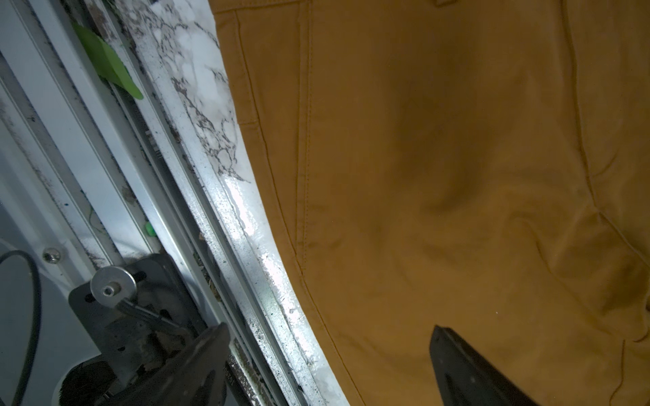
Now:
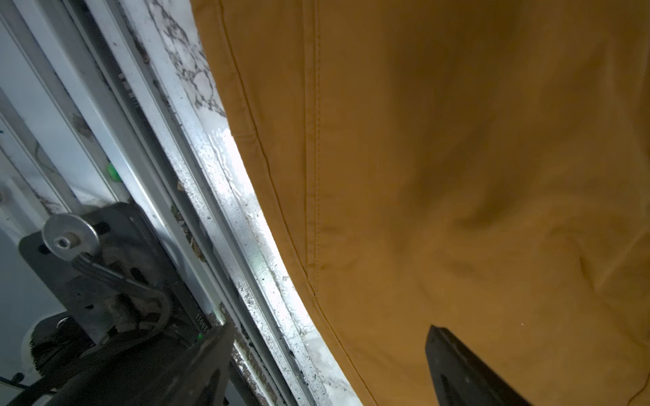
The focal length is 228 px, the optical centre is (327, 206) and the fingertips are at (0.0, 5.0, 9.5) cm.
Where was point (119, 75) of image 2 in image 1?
[158, 154]
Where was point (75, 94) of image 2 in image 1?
[126, 172]
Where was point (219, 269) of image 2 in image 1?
[233, 307]
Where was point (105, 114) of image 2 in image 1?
[146, 183]
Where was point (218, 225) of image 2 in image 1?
[232, 267]
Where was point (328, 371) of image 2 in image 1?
[336, 401]
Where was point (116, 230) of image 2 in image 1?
[151, 277]
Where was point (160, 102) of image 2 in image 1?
[187, 170]
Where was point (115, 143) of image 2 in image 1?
[153, 204]
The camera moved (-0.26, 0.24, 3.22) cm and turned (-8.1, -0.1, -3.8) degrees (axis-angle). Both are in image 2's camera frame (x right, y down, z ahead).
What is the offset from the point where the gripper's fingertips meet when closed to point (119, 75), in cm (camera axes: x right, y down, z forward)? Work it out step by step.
In image 1: (158, 154)
Lens distortion: small
Without the rotation = (158, 154) rotated by (8.1, 0.1, 3.8) degrees = (156, 107)
Disparity in x = 156 - 119 = 37 px
Pixels from centre = 156 - 327 = -171 px
Depth = (focal length × move right - pixels from centre × move ahead) / disparity = (228 × (-0.26) - (-171) × 3.22) / 37 = (-59.28 - (-550.62)) / 37 = 491.34 / 37 = 13.3 cm
Right of the camera ≈ -12.2 cm
Down from the camera ≈ -7.2 cm
Offset = (right, down, depth) - fingertips = (-12.2, -7.2, 13.3) - (0.0, 5.0, 9.5) = (-12.2, -12.2, 3.8) cm
Would the fingertips close on that exact spot? no
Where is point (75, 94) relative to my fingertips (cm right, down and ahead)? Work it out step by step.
In image 1: (126, 172)
Lens distortion: small
Without the rotation = (126, 172) rotated by (8.1, 0.1, 3.8) degrees = (123, 124)
Disparity in x = 123 - 75 = 48 px
Pixels from centre = 123 - 327 = -204 px
Depth = (focal length × move right - pixels from centre × move ahead) / disparity = (228 × (-0.26) - (-204) × 3.22) / 48 = (-59.28 - (-656.88)) / 48 = 597.6 / 48 = 12.5 cm
Right of the camera ≈ -13.8 cm
Down from the camera ≈ -5.8 cm
Offset = (right, down, depth) - fingertips = (-13.8, -5.8, 12.5) - (0.0, 5.0, 9.5) = (-13.8, -10.8, 3.0) cm
Would the fingertips close on that exact spot? no
